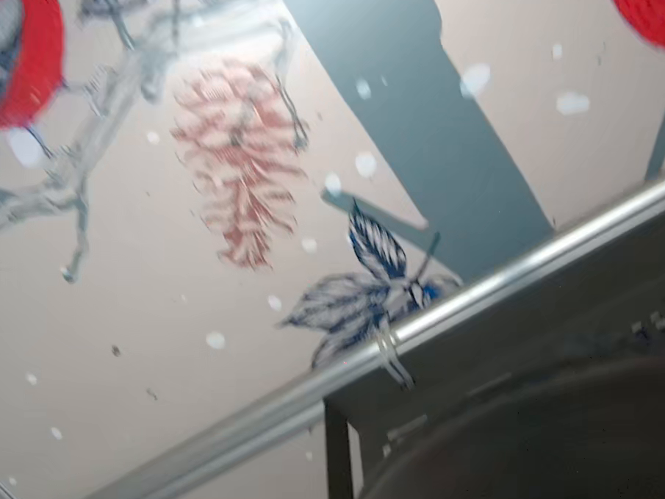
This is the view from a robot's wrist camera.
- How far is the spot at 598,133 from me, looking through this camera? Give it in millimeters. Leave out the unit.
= 379
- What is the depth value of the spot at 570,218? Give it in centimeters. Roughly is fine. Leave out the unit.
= 40
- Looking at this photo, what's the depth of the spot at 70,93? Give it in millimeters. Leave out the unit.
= 416
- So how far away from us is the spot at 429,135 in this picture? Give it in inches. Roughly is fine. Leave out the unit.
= 16
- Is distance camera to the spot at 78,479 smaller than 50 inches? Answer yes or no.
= Yes
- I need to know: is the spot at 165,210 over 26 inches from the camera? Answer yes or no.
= No
